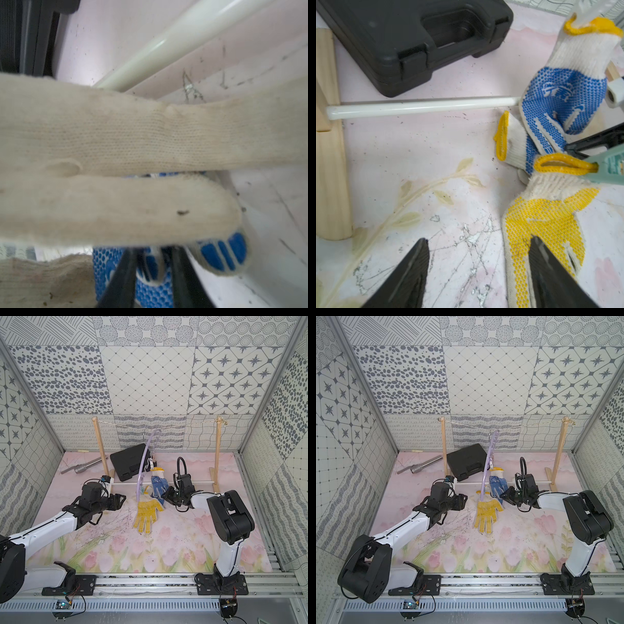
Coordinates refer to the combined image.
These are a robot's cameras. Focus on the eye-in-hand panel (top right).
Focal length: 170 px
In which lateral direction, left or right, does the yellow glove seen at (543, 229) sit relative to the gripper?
right

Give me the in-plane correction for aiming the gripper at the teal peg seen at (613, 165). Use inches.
right: 4.2 / up: 0.6

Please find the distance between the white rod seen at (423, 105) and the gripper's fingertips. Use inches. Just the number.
6.4

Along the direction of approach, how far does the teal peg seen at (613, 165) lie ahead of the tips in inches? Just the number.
2.2

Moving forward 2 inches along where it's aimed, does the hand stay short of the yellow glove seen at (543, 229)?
yes

